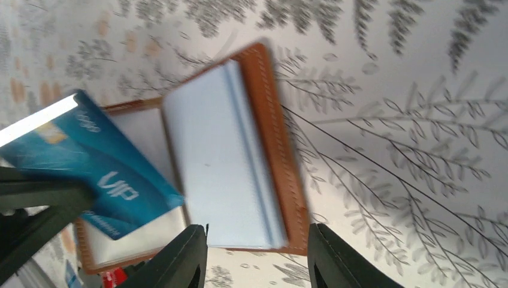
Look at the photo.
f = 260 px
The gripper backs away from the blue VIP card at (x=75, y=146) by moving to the right.
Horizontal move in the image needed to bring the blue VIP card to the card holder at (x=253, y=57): right.
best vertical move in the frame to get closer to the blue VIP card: up
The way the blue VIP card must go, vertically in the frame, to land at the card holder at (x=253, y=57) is up.
